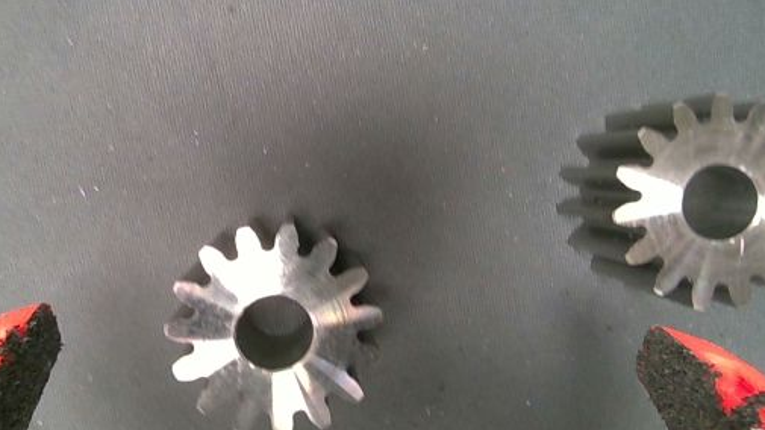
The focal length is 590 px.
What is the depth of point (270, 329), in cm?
13.4
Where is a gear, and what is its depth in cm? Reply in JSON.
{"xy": [277, 391], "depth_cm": 12.3}
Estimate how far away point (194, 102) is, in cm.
13.5
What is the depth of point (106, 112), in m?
0.14
